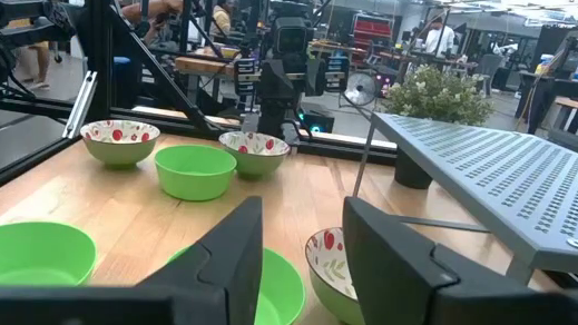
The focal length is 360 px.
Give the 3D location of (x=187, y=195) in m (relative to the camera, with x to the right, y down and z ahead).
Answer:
(-0.130, 0.042, 0.452)

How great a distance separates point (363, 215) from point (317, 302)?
26.0cm

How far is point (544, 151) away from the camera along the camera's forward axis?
0.450m

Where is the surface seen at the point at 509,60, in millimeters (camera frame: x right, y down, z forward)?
(2205, -1025, 3727)

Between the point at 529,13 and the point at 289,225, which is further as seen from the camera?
the point at 529,13

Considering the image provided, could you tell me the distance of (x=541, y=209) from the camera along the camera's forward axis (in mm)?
269

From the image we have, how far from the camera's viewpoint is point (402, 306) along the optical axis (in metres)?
0.071

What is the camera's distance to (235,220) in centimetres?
8.3

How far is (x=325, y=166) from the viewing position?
628 millimetres

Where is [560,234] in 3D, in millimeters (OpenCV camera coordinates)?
(168, 45, 234)

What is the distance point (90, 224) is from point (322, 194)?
0.301 metres

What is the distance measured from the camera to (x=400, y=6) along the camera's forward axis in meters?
3.611

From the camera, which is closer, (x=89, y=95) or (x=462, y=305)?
(x=462, y=305)

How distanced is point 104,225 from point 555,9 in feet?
15.114

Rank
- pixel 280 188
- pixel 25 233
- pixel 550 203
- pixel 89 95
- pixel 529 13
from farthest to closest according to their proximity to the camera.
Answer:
pixel 529 13 → pixel 89 95 → pixel 280 188 → pixel 25 233 → pixel 550 203

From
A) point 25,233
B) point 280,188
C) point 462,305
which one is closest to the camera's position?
point 462,305

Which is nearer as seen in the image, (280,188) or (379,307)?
(379,307)

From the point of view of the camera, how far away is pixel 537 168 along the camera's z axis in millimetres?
375

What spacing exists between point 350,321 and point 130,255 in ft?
0.675

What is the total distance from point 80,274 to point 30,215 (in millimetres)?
119

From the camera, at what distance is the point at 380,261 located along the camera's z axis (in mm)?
80

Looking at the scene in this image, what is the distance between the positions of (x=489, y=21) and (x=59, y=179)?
13.889 ft

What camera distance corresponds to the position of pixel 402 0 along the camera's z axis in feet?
11.801
